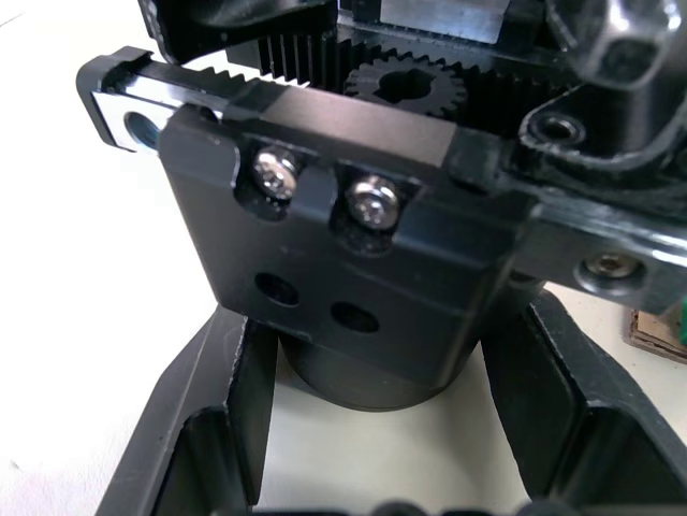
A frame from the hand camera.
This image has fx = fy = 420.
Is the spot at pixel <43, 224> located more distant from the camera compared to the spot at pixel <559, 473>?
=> Yep
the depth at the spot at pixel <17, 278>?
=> 0.109 meters
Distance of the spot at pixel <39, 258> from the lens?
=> 0.113 meters
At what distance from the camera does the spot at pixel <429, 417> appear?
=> 0.090 meters
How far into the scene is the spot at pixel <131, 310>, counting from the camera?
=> 0.104 meters
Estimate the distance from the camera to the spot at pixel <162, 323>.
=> 0.102 meters
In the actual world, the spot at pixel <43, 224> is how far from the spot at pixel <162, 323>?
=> 0.053 meters
